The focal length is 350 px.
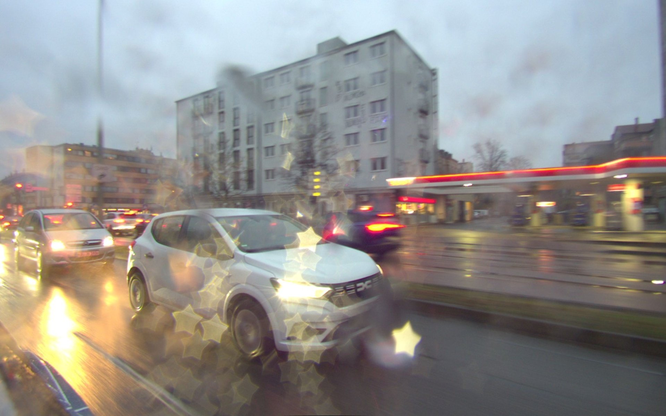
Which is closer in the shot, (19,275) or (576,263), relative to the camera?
(19,275)

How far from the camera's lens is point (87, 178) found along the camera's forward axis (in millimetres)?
13650

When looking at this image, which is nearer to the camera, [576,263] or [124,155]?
[124,155]

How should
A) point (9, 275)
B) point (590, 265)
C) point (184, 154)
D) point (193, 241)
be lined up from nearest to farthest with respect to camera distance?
point (193, 241) → point (9, 275) → point (590, 265) → point (184, 154)

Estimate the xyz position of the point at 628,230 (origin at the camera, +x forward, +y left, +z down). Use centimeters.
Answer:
(2311, -2010, 150)

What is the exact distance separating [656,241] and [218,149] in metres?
45.0

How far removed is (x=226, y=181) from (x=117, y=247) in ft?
93.2

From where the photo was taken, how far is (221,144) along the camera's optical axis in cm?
4774

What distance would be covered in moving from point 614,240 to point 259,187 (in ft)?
114

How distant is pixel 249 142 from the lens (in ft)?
151

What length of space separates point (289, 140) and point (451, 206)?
22.3m

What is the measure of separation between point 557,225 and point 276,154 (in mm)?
32066

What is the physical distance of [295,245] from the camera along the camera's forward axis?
4555 mm

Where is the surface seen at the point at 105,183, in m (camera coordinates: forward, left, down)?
(14.02, 9.02, -0.91)

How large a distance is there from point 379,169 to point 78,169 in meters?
25.4

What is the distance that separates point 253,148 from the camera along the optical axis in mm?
43959

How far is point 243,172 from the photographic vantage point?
127 feet

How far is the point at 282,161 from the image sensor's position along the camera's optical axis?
135 ft

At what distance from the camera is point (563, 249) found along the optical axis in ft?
53.4

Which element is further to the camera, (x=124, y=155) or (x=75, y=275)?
(x=124, y=155)

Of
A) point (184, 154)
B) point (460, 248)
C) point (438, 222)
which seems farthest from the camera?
point (184, 154)

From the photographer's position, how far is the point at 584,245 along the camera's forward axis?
54.8ft

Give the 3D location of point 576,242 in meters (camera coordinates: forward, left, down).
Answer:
(17.43, -12.51, 1.77)
